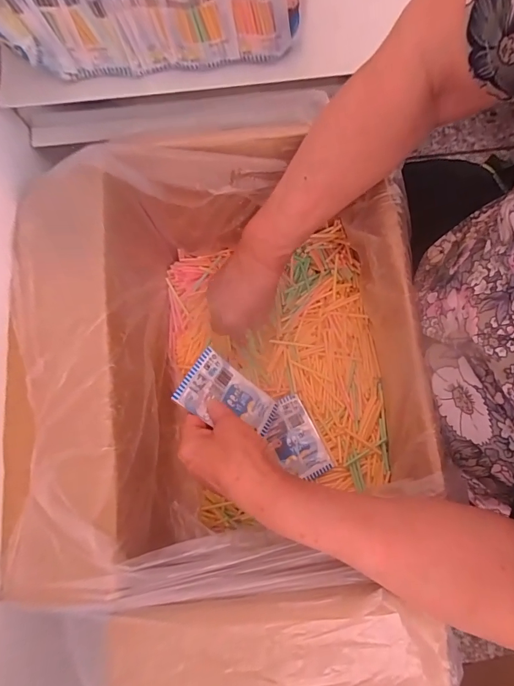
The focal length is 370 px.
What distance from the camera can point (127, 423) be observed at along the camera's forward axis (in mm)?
322

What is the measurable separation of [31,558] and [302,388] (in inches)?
11.81

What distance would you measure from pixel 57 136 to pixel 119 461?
0.389m

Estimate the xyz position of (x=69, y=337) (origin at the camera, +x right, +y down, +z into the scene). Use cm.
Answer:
(-15.0, 0.0, 34.3)

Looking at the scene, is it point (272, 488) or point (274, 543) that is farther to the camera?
point (274, 543)

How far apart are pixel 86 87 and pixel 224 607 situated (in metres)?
0.497

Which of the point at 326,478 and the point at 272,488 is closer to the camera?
the point at 272,488

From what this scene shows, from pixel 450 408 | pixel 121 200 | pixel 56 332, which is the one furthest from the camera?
pixel 121 200

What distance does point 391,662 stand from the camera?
232mm

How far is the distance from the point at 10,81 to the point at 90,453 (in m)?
0.379

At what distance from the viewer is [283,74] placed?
40.8cm

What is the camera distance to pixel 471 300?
249 millimetres

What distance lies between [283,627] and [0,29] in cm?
55.0

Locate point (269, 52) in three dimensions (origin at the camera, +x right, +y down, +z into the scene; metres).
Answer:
(0.021, -0.288, 0.405)

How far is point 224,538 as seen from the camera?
0.953ft

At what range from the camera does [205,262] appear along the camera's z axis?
0.543 meters

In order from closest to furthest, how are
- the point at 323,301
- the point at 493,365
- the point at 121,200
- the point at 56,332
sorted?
the point at 493,365 → the point at 56,332 → the point at 121,200 → the point at 323,301

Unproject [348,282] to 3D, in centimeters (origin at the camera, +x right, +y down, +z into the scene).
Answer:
(12.6, -7.3, 47.6)

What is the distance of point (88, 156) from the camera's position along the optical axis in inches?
15.01

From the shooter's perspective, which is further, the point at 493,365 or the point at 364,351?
the point at 364,351

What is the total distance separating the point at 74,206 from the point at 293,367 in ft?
0.906

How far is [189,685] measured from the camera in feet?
0.789

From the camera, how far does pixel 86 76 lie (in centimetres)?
43.7
